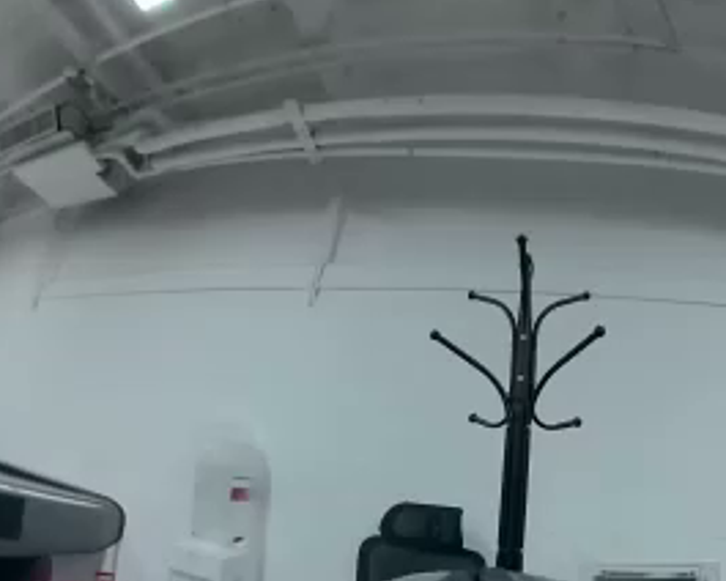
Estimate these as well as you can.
Point [341, 9] lies at roughly 2.43 meters from the camera.
The camera is separated from point [702, 171] by 1.57 meters.
The coat stand near [524, 398] is at a depth of 0.78 meters.
Along the camera's viewing axis, point [236, 261] is 2.66 meters out.
Point [352, 289] sits 2.28 meters from the camera.
The image puts point [590, 75] at a depth of 2.22 meters.
The Euclidean distance from point [352, 289] to the coat stand near [524, 398] measures 1.56 meters.
Relative to the camera, point [294, 91] sits at a depth of 2.53 meters.
